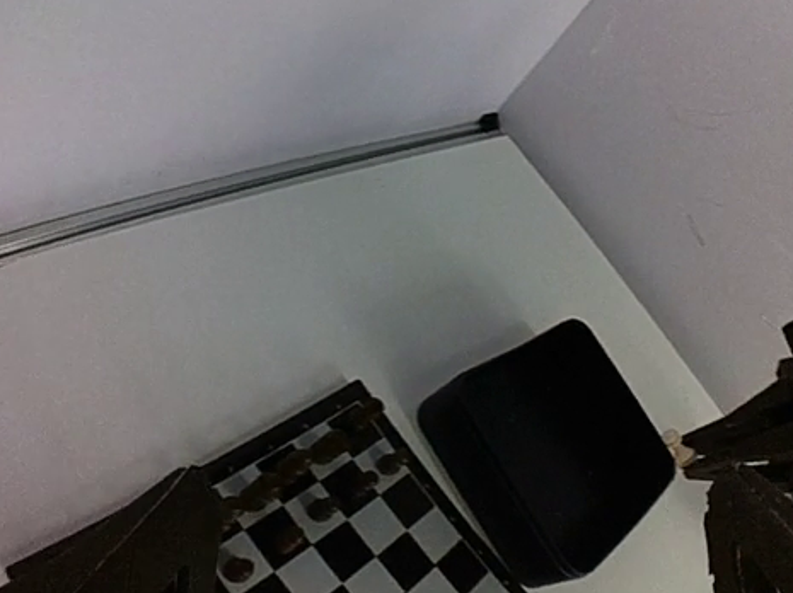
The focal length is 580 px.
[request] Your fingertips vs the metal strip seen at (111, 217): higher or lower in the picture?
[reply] Lower.
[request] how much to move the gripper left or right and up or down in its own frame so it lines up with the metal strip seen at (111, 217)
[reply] Left: 279 millimeters and down: 89 millimeters.
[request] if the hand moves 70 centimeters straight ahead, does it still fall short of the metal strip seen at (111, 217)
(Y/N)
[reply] N.
